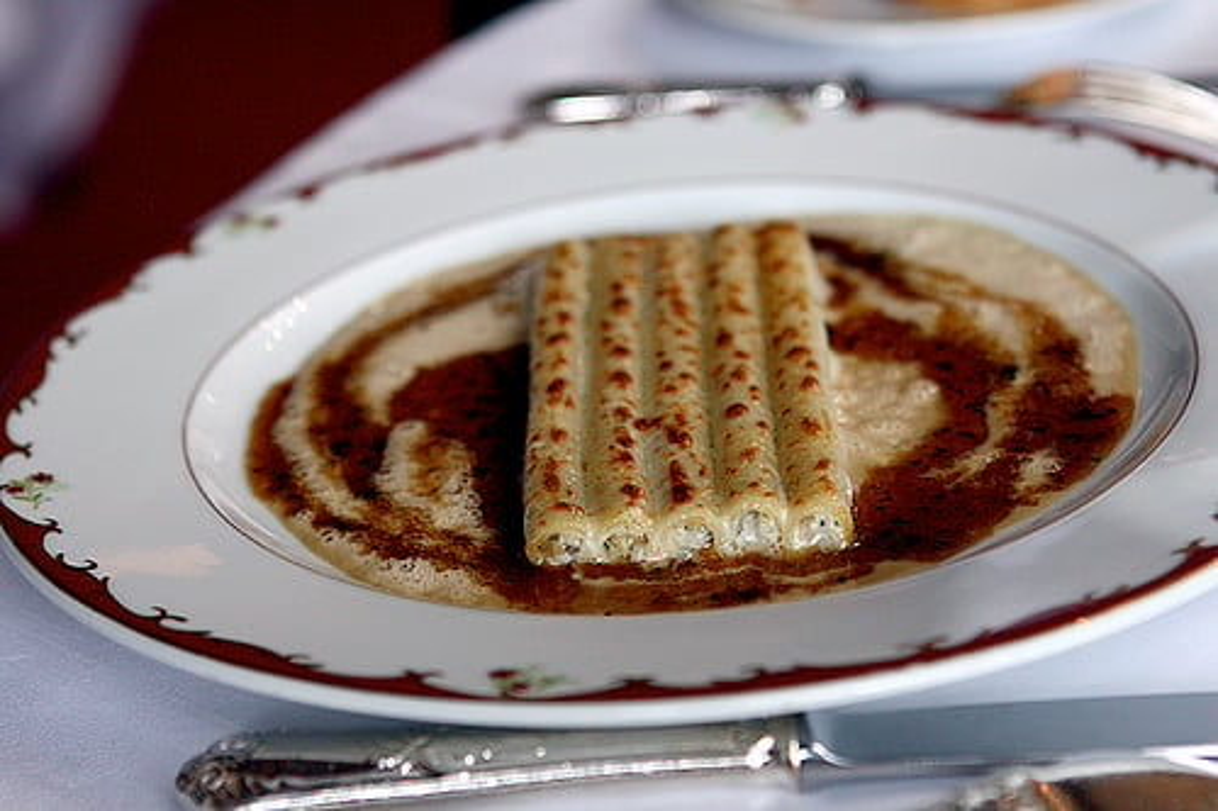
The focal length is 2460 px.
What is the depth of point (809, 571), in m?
0.484
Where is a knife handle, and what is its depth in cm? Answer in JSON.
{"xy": [468, 763], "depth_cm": 43.3}
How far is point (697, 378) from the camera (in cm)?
54.9
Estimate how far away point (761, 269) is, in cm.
59.4
